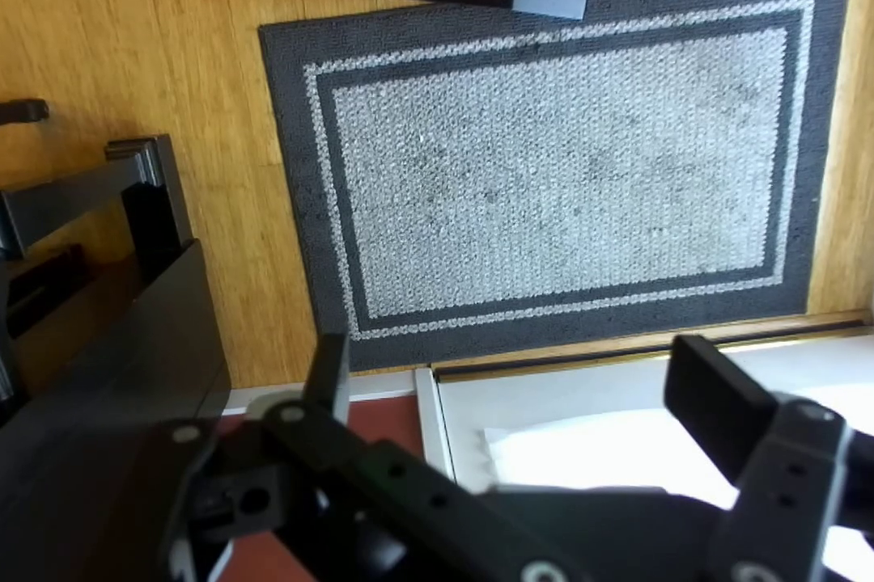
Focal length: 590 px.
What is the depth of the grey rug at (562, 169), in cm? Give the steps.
True size ≈ 121.6 cm
Edge pixels: (291, 201), (827, 138)
Apparent size = √((827 − 291)² + (201 − 138)²) = 540 px
Distance from the camera = focal length × true size / apparent size = 590 × 121.6 / 540 = 132.9 cm
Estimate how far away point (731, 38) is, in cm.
124.8
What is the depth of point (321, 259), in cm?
140.0
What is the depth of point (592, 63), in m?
1.252
